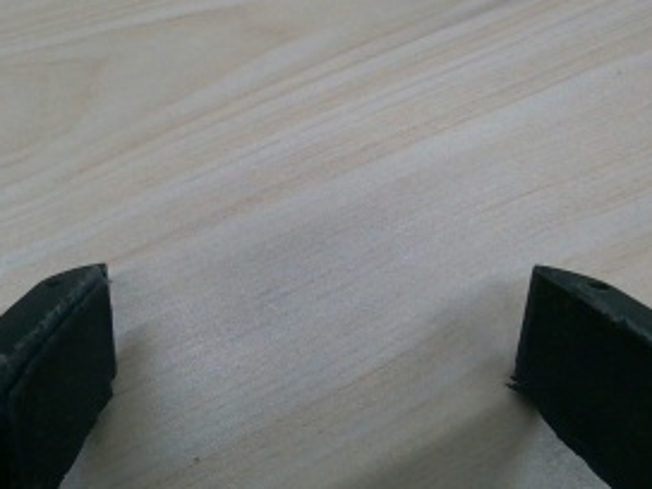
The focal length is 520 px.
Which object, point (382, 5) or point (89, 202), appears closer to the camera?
point (89, 202)

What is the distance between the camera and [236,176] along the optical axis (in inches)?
6.00

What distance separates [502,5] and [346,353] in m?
0.145

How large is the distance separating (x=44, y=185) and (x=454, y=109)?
0.421 ft

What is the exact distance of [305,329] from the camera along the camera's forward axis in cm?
13.3

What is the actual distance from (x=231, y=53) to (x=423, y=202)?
0.083 m

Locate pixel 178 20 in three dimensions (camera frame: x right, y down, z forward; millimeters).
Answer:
(-53, -80, 183)

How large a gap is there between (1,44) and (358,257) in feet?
0.476

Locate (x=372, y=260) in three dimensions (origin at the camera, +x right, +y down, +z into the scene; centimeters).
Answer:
(1.2, 0.4, 14.3)

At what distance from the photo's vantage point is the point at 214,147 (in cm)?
15.7

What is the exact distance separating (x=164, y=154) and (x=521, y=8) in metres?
0.139

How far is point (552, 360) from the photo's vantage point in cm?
9.5

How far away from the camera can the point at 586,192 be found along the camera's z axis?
0.160m

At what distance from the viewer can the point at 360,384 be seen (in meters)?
0.128

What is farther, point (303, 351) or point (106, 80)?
point (106, 80)

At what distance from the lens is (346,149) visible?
160 mm

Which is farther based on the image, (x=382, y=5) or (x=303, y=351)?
(x=382, y=5)

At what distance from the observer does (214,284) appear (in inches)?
5.36

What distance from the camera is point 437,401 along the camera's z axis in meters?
0.128

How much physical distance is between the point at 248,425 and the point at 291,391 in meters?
0.013

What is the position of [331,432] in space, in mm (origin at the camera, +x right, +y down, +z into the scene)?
(1, 44, 122)
